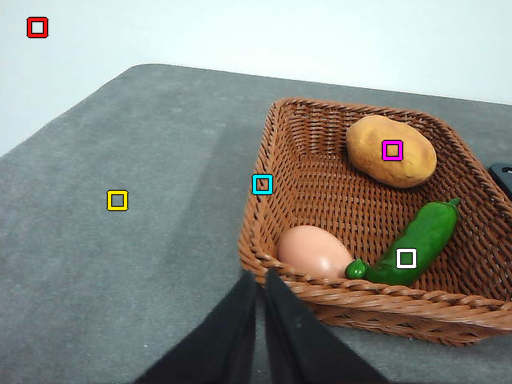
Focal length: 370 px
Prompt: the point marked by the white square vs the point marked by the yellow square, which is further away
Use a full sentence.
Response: In terms of distance to the camera, between the point marked by the white square and the point marked by the yellow square the larger belongs to the point marked by the yellow square.

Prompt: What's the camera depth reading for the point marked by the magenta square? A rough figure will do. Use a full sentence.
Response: Seen from the camera, the point marked by the magenta square lies at a depth of 14in.

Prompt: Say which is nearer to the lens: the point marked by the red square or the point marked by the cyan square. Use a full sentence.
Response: For the point marked by the red square versus the point marked by the cyan square, closer to the camera is the point marked by the cyan square.

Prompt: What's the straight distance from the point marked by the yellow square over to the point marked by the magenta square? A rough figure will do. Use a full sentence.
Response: The distance separating the point marked by the yellow square and the point marked by the magenta square is roughly 10in.

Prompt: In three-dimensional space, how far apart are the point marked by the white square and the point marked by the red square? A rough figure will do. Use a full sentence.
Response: Measured in 3D, the distance from the point marked by the white square to the point marked by the red square is 29in.

